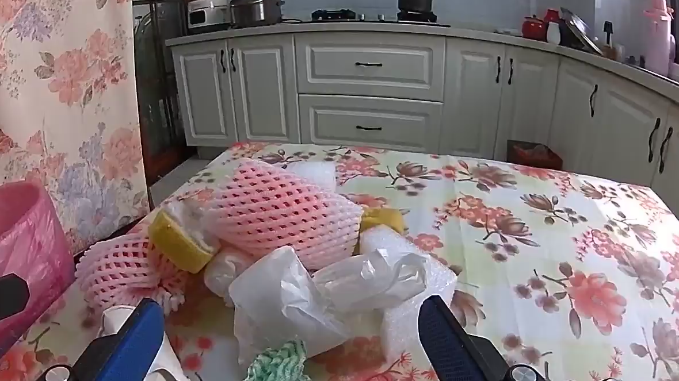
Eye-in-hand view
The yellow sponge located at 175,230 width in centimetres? approximately 5.4 cm
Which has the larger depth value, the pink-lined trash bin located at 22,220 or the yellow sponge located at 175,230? the pink-lined trash bin
